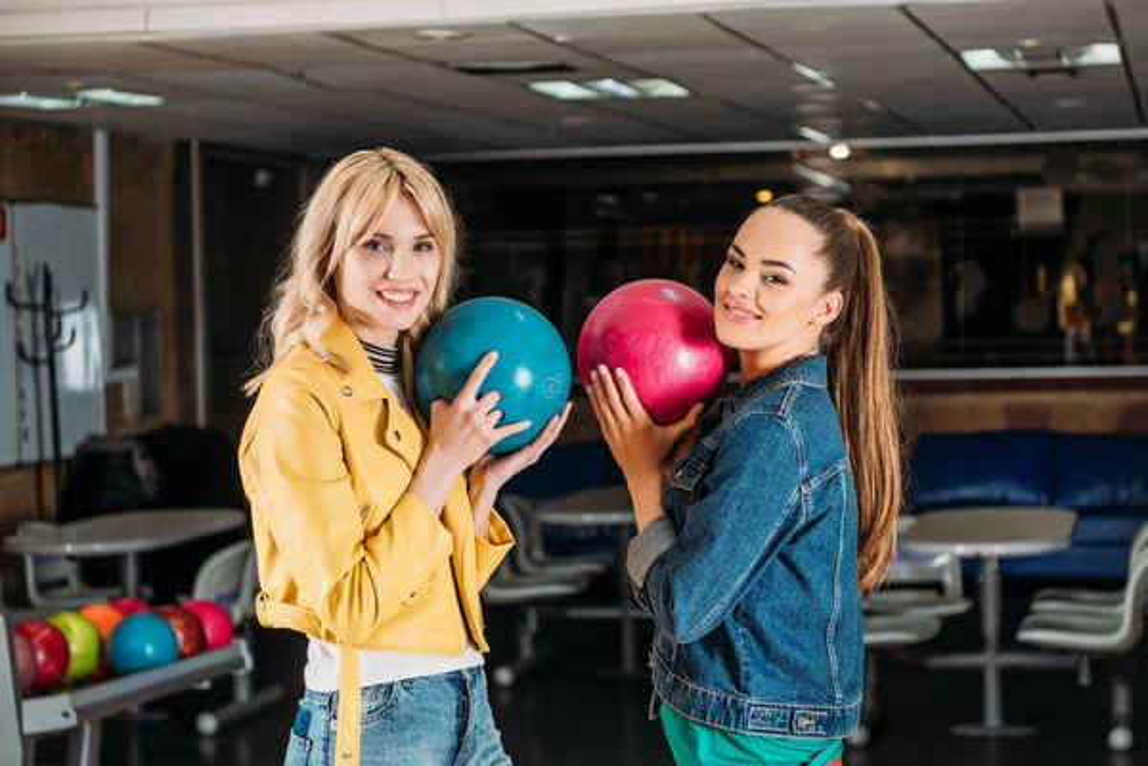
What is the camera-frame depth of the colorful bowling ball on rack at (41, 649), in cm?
440.6
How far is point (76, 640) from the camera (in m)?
4.566
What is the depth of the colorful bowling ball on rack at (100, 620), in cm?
481.2
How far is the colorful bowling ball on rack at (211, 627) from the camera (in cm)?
505.9
